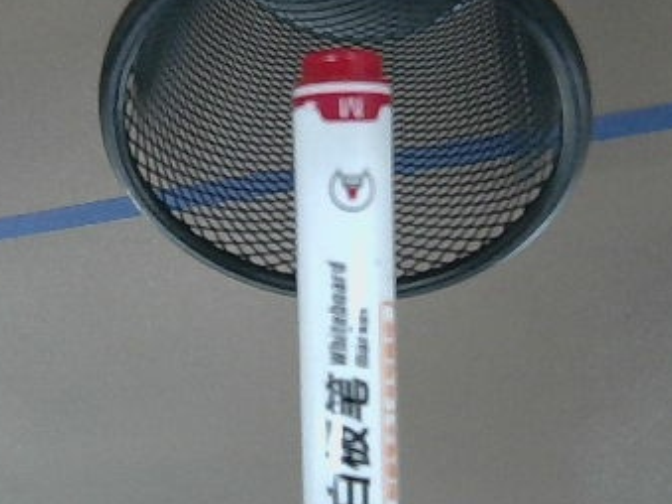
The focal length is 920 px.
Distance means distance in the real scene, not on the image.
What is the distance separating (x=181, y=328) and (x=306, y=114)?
10.30 inches

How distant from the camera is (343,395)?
132 millimetres

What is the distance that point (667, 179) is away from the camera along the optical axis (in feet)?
1.000

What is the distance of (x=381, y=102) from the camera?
0.130 meters

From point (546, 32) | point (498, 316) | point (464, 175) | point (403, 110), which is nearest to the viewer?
point (546, 32)

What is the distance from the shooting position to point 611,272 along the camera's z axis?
1.109 feet

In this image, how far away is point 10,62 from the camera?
0.287 meters

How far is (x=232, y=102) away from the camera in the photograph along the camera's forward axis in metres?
0.231

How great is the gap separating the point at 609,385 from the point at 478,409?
0.056 m

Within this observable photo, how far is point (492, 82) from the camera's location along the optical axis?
0.727 ft

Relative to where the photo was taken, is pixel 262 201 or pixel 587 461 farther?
pixel 587 461

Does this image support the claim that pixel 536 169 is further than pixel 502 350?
No

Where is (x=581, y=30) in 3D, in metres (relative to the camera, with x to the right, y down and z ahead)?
(0.071, -0.064, 0.267)

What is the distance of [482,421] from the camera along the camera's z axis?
1.352 ft

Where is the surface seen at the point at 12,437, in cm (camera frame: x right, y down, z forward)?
(-15.9, 9.2, 44.9)

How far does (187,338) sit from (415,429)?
0.372 feet

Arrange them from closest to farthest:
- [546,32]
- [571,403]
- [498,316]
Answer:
1. [546,32]
2. [498,316]
3. [571,403]

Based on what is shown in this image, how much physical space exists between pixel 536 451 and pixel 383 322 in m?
0.316

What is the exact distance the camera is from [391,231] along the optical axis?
0.435 feet

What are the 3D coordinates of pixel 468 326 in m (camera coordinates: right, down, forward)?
(0.052, 0.029, 0.366)

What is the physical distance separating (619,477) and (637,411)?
0.173 feet

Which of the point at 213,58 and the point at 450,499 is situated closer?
the point at 213,58

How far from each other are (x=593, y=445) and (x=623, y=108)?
0.615 feet
